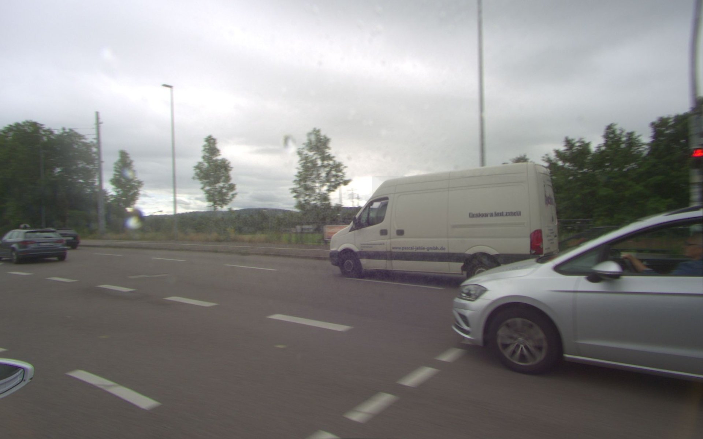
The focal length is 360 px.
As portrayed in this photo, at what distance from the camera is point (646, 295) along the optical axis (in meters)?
2.96

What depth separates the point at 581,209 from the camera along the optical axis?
3439cm

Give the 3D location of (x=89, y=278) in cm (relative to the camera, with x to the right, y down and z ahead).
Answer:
(-740, 142, 1014)

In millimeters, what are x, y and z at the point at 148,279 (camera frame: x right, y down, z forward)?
(-5636, 1420, 9952)

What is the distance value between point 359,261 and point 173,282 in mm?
4921

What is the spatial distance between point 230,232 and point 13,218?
5804 cm

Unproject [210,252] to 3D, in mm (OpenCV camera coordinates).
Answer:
(-7561, 1343, 19173)

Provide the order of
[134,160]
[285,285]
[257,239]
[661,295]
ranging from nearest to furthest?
[661,295] → [285,285] → [257,239] → [134,160]

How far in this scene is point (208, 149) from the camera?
28805 mm

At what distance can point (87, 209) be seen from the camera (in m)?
44.0

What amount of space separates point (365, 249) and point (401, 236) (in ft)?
3.69

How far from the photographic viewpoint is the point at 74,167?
46.6 m

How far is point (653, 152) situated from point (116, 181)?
48.4 m

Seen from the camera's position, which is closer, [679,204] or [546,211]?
[546,211]

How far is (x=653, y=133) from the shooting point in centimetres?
3322

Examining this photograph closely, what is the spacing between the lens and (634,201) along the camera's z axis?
31.5 metres

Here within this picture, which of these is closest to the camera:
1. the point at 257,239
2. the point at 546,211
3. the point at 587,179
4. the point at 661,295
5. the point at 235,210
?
the point at 661,295

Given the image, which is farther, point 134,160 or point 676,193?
point 134,160

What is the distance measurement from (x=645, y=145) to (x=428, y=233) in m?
38.2

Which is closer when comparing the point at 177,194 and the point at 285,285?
the point at 285,285

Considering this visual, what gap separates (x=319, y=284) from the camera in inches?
348

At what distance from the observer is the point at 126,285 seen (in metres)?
8.95

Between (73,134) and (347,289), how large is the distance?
179 feet
